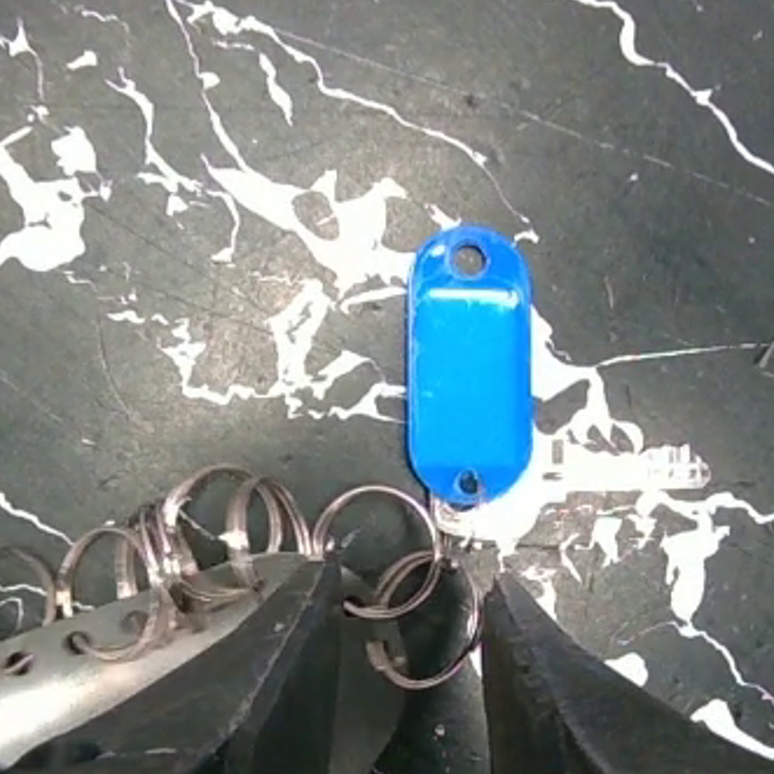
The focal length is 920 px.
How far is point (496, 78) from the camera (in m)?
0.16
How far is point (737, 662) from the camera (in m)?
0.17
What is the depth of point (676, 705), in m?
0.17
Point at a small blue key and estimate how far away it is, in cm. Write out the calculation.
Location: (468, 281)
Edge pixels: (470, 225), (470, 503)
Span in pixels = 503 - 225 = 278 px
Real span ≈ 4.9 cm
Distance from the camera = focal length * real span / span in pixels = 920 * 4.9 / 278 = 16.2 cm
